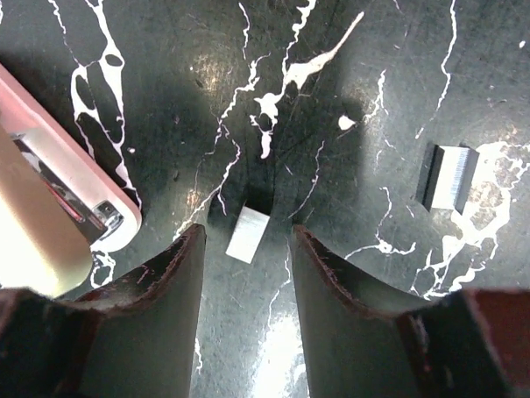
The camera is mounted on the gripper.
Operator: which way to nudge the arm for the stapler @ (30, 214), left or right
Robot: left
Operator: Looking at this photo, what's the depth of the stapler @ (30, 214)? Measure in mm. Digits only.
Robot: 113
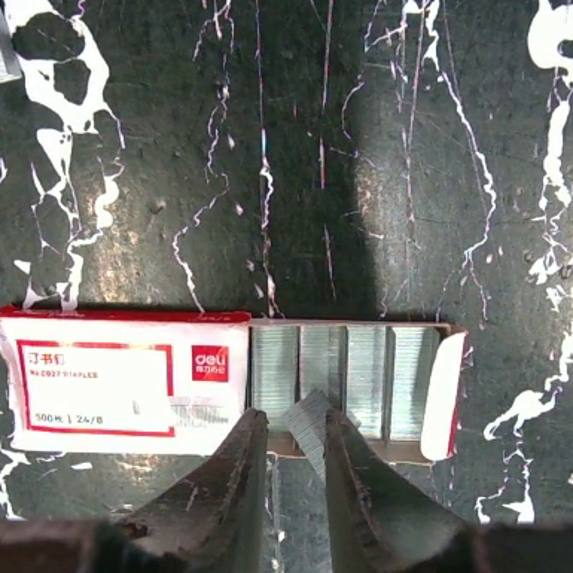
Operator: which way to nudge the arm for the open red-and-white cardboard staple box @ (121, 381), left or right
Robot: left
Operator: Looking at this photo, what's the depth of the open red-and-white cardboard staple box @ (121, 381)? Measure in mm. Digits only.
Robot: 158
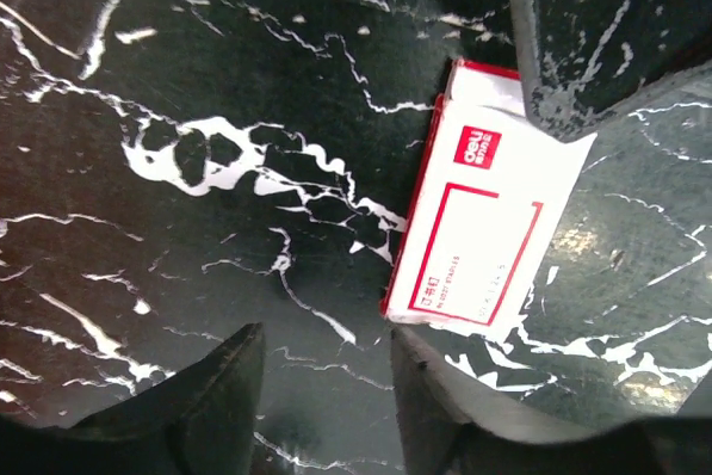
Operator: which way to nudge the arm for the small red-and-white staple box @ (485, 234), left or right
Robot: right
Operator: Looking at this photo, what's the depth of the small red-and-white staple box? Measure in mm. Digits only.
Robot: 131
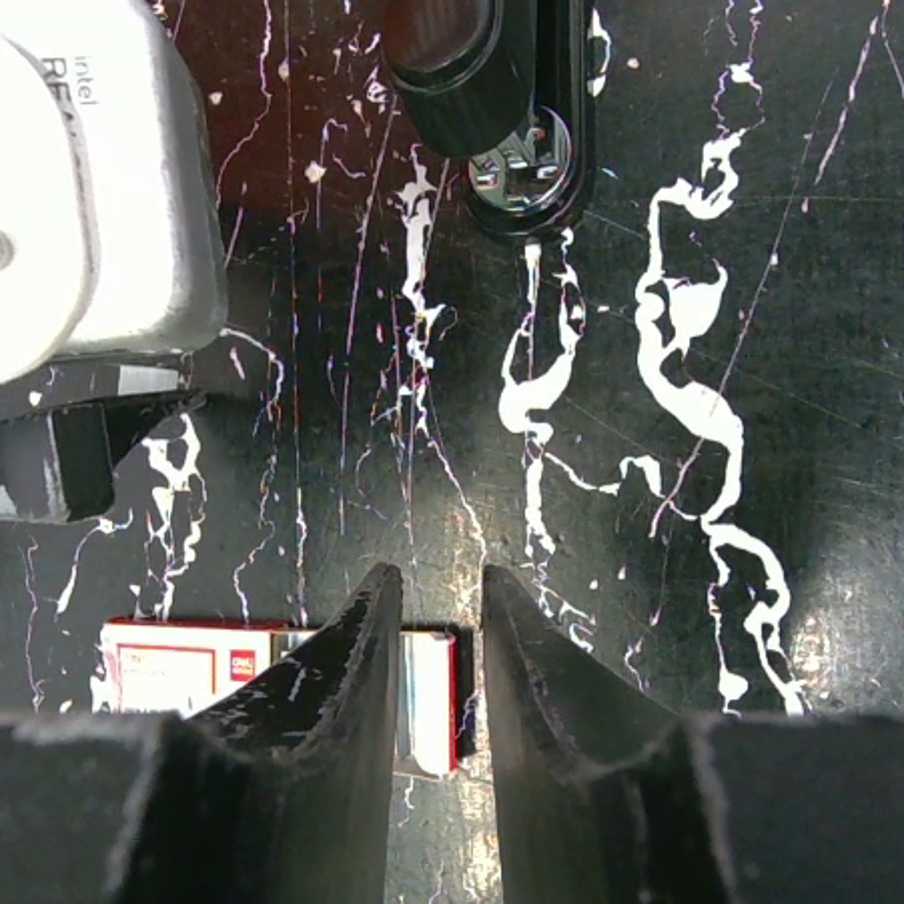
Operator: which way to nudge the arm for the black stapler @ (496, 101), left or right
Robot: right
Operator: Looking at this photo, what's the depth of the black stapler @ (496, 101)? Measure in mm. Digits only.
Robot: 165
